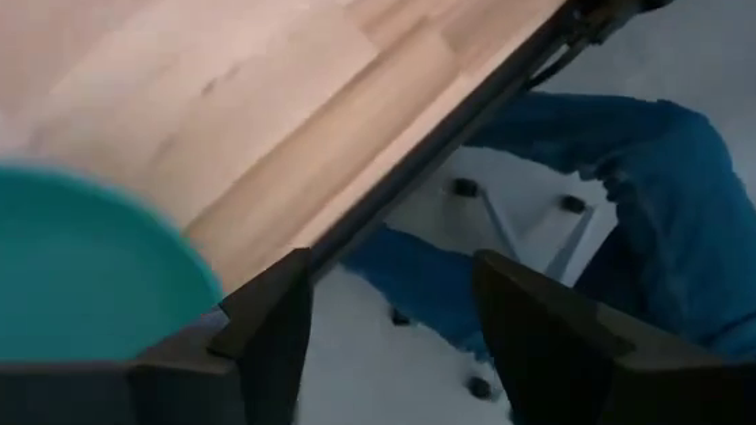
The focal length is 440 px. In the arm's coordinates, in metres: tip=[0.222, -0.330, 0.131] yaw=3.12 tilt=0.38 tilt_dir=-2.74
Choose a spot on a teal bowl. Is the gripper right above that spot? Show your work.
Teal bowl: at (41, 264)
Where the gripper would land: (286, 181)
Offset right in the picture ≈ -0.119 m
Offset up in the picture ≈ -0.033 m
Picture right, in the arm's axes = (cos(yaw), sin(yaw)) = (cos(3.12), sin(3.12)) = (-1.000, 0.022)
Picture up, in the arm's axes = (-sin(yaw), cos(yaw)) = (-0.022, -1.000)
Move = offset right × picture right + offset up × picture up = -0.119 × (-1.000, 0.022) + (-0.033) × (-0.022, -1.000) = (0.120, 0.030) m
New position = tip + move = (0.222, -0.330) + (0.120, 0.030) = (0.342, -0.300) m
Distance to move = √(0.120² + 0.030²) = 0.124 m
Lined up (within 0.02 m)? 0.124 ≥ 0.02, so no
